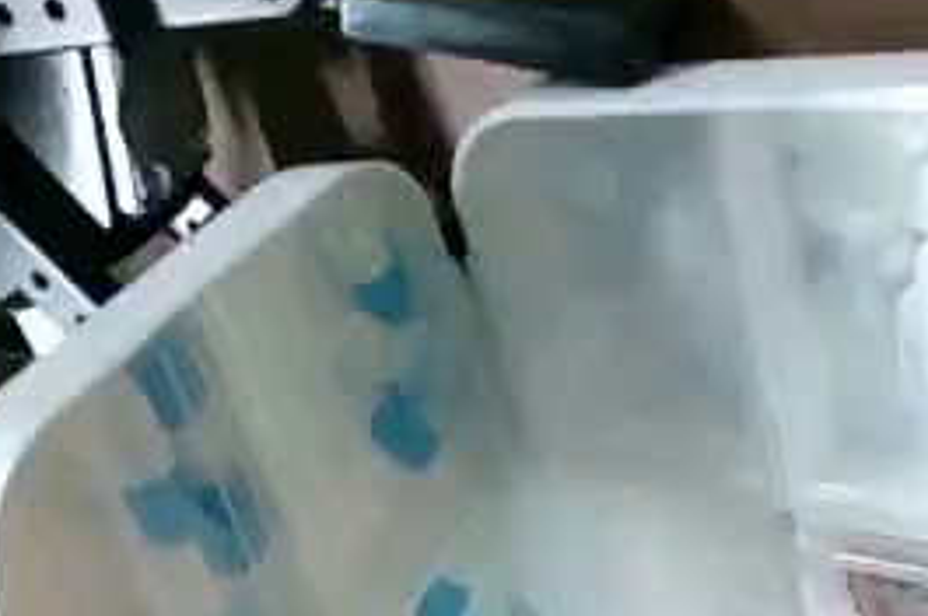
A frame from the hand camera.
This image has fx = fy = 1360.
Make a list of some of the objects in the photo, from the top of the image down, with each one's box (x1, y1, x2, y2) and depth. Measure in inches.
- blue pill: [350, 245, 417, 326], 6.9 in
- blue pill: [126, 332, 210, 434], 6.0 in
- blue pill: [371, 385, 441, 472], 7.0 in
- blue pill: [123, 469, 200, 546], 5.9 in
- blue pill: [193, 472, 266, 578], 6.2 in

